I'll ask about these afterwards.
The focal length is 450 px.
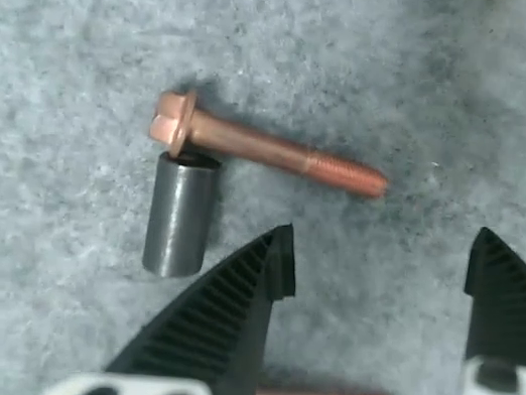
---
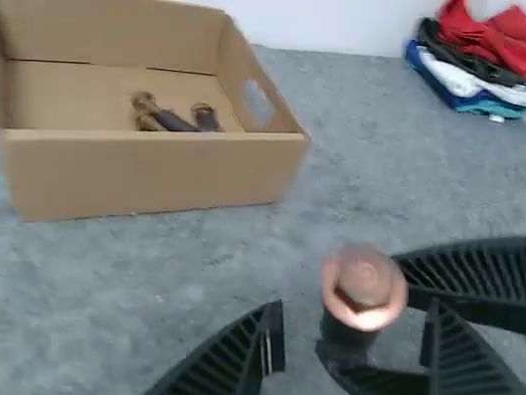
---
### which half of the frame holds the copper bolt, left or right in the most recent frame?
right

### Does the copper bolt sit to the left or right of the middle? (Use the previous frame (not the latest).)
left

